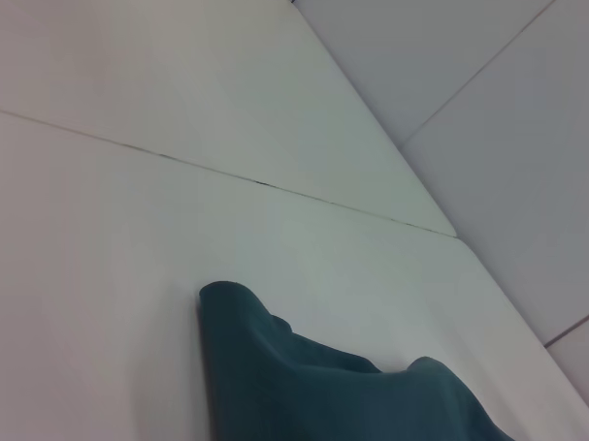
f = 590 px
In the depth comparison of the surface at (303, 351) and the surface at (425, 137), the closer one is the surface at (303, 351).
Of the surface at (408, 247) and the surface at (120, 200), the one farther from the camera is the surface at (408, 247).
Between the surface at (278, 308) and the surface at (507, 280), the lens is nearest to the surface at (278, 308).
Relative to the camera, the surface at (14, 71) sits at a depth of 380 millimetres.
